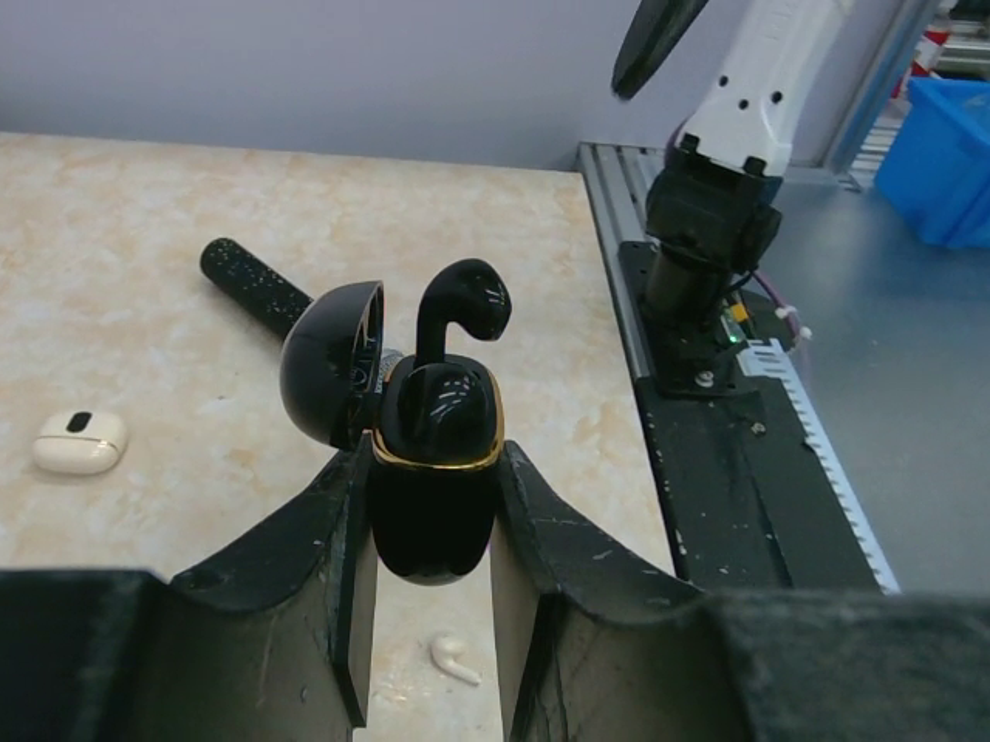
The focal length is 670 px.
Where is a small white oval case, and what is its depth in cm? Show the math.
Position in the image: (81, 441)
Edge pixels: (80, 411), (80, 473)
Span in pixels = 473 - 411 = 62 px
Actual span ~ 4.1 cm
Distance from the camera = focal length * actual span / span in pixels = 670 * 4.1 / 62 = 44.3 cm
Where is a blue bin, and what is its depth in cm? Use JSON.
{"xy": [978, 170], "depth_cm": 61.1}
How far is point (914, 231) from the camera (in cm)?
69.1
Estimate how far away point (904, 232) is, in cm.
69.2
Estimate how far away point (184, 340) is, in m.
0.520
